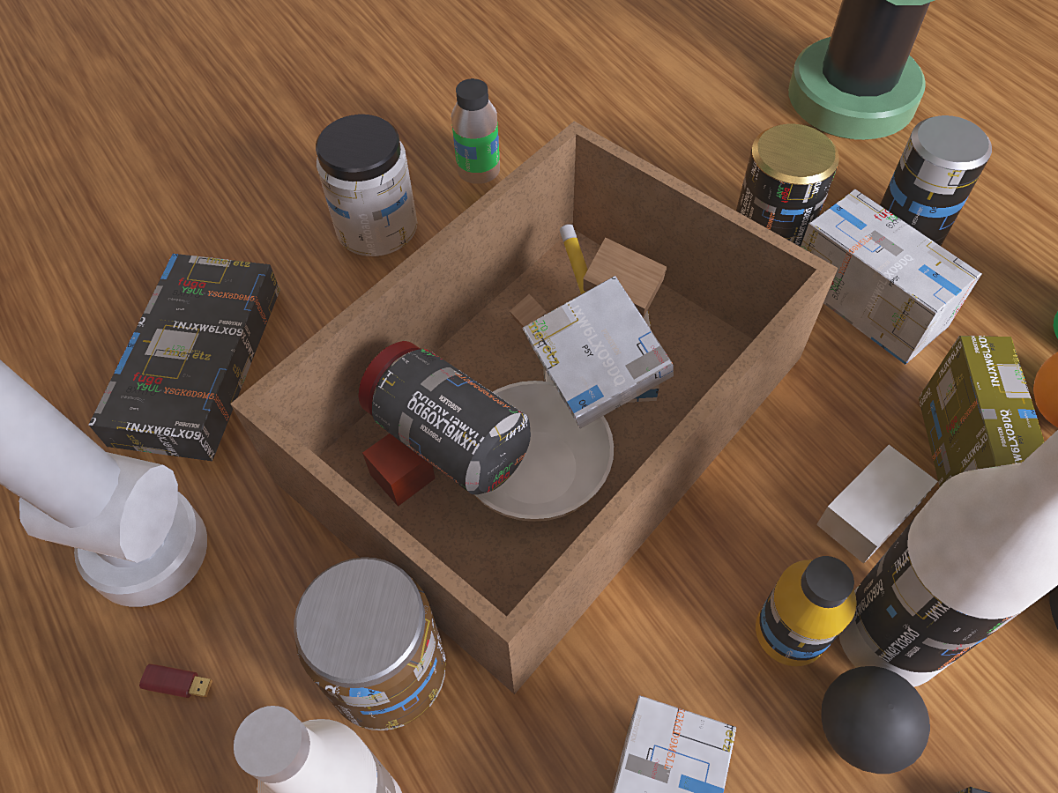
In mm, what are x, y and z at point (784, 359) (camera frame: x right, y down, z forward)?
(207, -30, 720)

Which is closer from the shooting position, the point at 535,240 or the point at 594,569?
the point at 594,569

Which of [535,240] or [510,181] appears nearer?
[510,181]

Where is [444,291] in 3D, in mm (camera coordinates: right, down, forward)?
(-70, -88, 741)

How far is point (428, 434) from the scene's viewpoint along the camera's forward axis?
63.2 centimetres

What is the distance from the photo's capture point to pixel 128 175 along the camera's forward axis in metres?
0.917

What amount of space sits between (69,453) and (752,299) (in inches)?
20.75

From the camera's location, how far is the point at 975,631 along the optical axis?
51.9 cm

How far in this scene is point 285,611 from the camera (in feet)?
2.182

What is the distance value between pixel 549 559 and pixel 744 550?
15.0 cm

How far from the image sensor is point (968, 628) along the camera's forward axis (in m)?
0.517

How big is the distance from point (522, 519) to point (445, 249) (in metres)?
0.221

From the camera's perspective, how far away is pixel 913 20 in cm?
84.3

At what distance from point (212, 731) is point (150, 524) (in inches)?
5.94

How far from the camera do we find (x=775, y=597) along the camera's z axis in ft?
1.954

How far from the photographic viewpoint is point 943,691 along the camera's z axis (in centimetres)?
62.6

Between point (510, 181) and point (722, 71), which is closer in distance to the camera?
point (510, 181)
